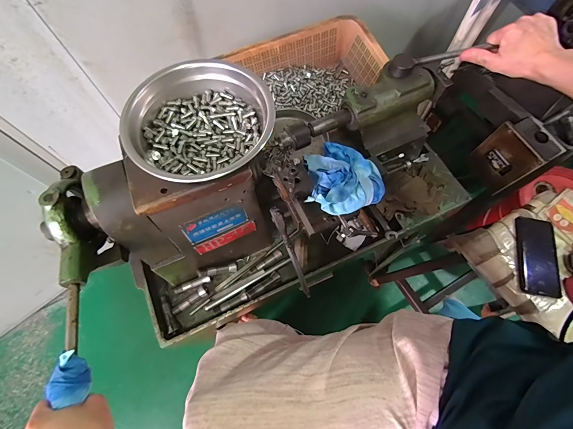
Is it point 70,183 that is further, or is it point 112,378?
point 112,378

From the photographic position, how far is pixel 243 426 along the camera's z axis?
0.996 feet

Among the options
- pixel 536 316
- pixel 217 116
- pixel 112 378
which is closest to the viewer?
pixel 217 116

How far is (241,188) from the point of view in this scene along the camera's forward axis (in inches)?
16.54

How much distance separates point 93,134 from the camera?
2.569 ft

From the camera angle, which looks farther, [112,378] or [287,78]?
[112,378]

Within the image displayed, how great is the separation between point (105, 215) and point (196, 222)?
11.6 cm

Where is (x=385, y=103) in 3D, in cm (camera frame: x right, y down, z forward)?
(15.7, -17.7, 45.8)

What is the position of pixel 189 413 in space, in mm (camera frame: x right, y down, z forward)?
(-109, 224, 322)

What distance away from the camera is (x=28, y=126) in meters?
0.69

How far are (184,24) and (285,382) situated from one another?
73.9 cm

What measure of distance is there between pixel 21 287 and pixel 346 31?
1.45 meters

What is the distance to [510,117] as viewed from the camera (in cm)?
73.5

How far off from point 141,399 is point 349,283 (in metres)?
0.94

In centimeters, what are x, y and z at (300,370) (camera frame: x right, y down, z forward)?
(1.6, 18.5, 34.0)

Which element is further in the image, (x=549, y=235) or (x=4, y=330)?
(x=4, y=330)

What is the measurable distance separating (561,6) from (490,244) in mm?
490

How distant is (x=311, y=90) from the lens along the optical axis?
699 millimetres

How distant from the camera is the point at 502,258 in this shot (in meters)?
0.59

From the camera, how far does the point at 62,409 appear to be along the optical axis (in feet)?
0.95

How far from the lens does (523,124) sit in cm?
69.2

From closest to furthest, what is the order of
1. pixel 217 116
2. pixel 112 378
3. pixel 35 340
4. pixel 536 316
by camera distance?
pixel 217 116, pixel 536 316, pixel 112 378, pixel 35 340

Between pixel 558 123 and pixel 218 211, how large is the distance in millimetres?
858
